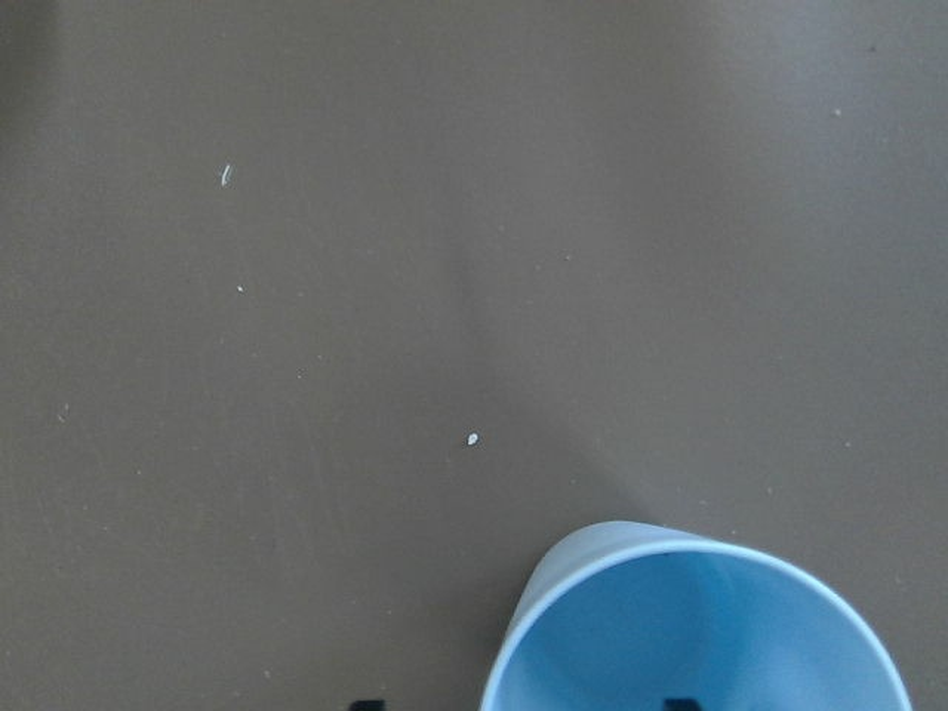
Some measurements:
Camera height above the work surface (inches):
8
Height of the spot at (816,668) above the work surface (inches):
2
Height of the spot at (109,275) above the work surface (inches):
0
